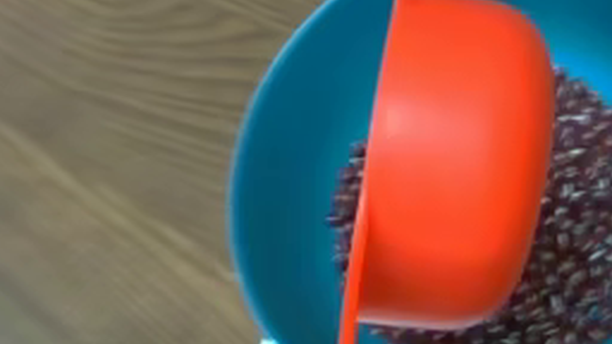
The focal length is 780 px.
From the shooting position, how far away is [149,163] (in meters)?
0.44

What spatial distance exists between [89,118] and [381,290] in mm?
368

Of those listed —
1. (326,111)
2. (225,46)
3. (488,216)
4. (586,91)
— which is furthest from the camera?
(225,46)

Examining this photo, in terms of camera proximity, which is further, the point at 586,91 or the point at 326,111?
the point at 326,111

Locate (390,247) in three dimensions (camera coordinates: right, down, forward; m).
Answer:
(0.015, 0.013, 0.133)

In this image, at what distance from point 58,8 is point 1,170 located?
11.4cm

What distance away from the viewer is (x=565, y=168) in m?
0.28

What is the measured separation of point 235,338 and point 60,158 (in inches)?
6.81

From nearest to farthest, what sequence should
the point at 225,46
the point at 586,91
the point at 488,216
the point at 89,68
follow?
1. the point at 488,216
2. the point at 586,91
3. the point at 225,46
4. the point at 89,68

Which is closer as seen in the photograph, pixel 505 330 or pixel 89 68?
pixel 505 330

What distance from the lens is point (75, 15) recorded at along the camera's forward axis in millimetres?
514

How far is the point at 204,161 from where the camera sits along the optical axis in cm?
42.0

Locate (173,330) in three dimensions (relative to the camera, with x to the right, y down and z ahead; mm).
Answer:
(-65, 79, 388)

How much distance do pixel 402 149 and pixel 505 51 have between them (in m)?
0.03

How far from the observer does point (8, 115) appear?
0.51m

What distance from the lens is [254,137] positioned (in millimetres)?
282

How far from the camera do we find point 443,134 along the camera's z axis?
0.430 ft

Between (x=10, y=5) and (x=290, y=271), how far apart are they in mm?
364

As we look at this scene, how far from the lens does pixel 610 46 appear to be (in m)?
0.28

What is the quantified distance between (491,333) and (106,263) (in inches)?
9.27

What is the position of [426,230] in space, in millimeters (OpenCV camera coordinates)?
(21, 10, 132)

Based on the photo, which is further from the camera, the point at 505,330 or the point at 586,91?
the point at 586,91

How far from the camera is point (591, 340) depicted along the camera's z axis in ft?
0.83
